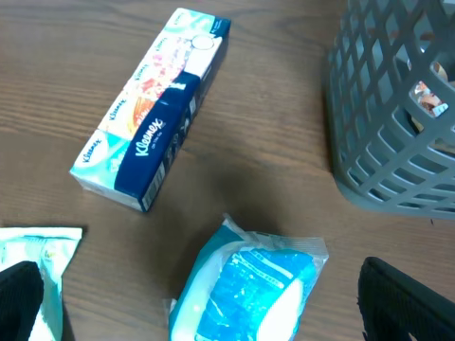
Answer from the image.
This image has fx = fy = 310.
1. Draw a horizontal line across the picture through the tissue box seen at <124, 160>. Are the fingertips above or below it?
below
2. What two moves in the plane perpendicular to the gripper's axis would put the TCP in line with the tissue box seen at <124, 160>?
left: 5.8cm and down: 4.7cm
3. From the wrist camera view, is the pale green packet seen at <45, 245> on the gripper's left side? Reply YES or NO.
YES
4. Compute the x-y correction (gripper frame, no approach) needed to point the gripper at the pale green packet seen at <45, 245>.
left: 12.8cm and down: 11.0cm
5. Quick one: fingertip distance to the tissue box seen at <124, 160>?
20.9cm
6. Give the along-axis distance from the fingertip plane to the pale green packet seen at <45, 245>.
14.8cm
